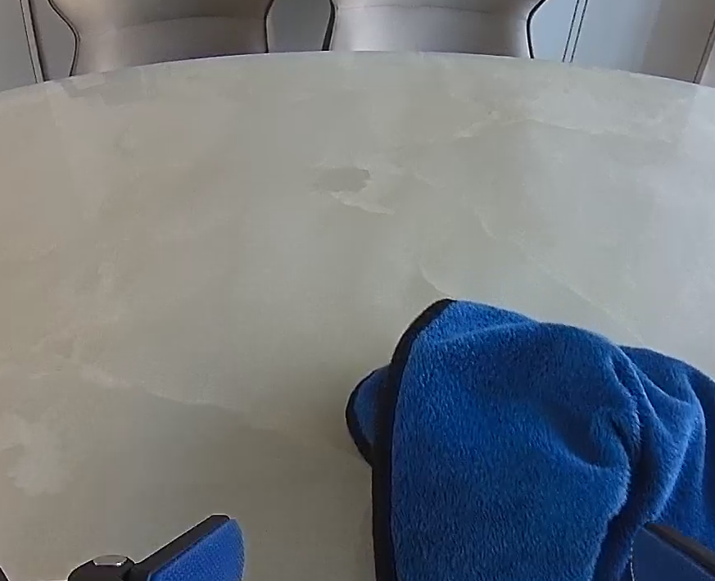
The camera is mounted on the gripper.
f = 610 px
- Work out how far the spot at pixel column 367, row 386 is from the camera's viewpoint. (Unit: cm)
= 28.9
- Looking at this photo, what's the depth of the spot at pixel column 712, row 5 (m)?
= 1.227
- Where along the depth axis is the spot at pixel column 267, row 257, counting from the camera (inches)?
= 14.7
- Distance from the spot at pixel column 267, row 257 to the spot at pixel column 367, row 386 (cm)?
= 12.3
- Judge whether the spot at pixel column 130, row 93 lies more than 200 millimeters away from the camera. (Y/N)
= Y.
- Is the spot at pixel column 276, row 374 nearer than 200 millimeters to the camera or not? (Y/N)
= N.
